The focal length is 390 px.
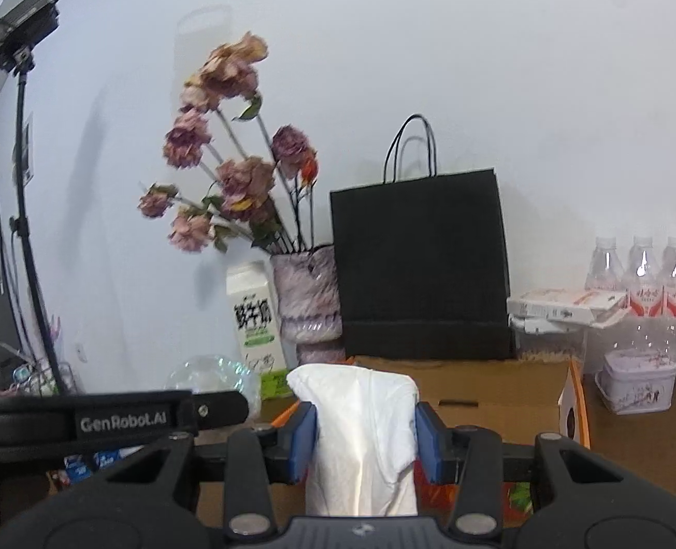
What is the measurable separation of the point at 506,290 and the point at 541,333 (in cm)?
7.3

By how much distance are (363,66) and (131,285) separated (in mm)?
896

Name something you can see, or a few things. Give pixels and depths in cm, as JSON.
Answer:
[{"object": "box", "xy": [499, 398], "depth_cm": 48.4}, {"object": "white cloth", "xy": [361, 439], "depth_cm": 11.8}, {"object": "small tin", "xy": [636, 379], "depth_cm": 37.0}, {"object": "plastic wrap", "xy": [211, 372], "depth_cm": 20.6}]

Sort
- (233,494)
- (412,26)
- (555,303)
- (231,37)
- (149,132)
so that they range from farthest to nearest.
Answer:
(149,132), (231,37), (412,26), (555,303), (233,494)

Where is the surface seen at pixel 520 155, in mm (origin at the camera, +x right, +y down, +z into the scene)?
(277, -192, 528)

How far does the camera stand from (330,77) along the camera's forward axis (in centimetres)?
64.9

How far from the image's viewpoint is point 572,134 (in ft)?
1.578

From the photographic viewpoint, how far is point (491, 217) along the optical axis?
45.6cm

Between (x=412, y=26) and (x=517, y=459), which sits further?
(x=412, y=26)

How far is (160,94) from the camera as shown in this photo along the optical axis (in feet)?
2.846

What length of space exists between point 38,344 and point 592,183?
241.1 centimetres

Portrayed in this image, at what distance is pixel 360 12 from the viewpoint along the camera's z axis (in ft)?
1.955

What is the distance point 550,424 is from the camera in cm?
41.2

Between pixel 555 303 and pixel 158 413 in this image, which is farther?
pixel 555 303

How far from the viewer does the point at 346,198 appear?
567mm

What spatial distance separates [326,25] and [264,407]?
2.338 ft

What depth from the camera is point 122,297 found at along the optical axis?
3.608ft

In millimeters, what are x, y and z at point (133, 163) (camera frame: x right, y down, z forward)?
(-581, -330, 958)
